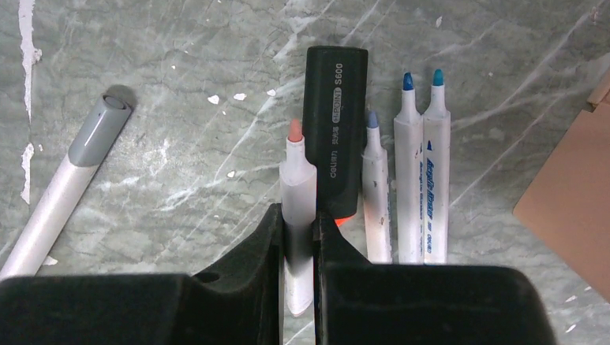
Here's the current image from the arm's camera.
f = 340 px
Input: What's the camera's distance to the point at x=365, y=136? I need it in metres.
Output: 0.152 m or so.
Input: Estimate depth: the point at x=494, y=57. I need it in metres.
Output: Around 0.144 m.
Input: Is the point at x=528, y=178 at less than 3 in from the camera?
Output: Nope.
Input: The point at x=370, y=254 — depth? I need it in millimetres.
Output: Depth: 181 mm.
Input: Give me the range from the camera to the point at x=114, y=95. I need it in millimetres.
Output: I'd estimate 141 mm.
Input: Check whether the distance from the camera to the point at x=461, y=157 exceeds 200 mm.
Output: Nope.
